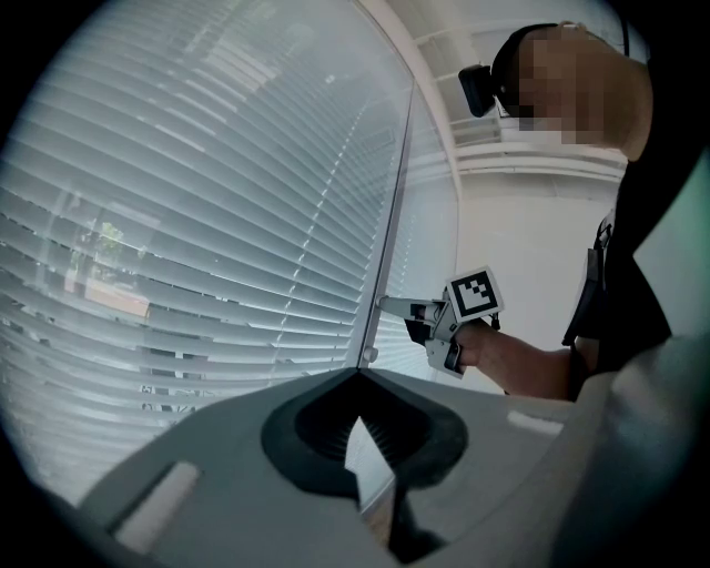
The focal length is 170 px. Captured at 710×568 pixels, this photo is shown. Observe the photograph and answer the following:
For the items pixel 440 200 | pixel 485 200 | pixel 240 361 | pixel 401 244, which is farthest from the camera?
pixel 485 200

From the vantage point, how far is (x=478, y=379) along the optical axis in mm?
943

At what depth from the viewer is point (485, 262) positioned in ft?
4.04

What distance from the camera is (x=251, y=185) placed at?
0.16 metres

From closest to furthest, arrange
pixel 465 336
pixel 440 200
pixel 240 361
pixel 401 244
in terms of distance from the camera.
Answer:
pixel 240 361 < pixel 465 336 < pixel 401 244 < pixel 440 200

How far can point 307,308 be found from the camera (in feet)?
0.80

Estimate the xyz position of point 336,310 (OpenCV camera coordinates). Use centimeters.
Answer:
(-3.4, 4.6, 28.9)

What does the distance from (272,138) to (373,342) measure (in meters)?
0.39

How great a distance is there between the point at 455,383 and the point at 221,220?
4.815 feet

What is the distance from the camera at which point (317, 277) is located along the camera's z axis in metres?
0.26

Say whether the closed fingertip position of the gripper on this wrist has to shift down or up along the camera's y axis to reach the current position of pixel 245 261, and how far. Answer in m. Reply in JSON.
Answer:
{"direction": "up", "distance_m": 0.079}

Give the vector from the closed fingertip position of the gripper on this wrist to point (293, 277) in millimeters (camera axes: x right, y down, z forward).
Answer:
(-95, -61, 112)

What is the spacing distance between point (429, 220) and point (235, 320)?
0.77m

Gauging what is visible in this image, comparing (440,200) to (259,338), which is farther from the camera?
(440,200)

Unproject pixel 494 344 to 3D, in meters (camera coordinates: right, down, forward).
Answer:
(0.190, 0.084, 0.185)

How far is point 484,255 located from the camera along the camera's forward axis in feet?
4.12

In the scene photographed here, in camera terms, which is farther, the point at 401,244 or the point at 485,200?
the point at 485,200

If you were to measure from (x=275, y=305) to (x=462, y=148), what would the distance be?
242.4cm

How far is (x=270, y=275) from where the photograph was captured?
0.642ft

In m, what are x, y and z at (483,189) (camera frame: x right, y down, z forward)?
(1.406, -1.051, 1.450)

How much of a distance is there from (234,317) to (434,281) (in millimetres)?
812

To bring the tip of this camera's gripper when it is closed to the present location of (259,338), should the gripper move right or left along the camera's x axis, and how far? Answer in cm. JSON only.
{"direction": "left", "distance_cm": 12.9}

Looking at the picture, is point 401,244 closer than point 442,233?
Yes

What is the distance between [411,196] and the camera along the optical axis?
50.7 centimetres

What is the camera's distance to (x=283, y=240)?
205 mm

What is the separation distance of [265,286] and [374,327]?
23.3 centimetres

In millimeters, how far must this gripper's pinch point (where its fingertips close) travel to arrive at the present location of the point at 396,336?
398
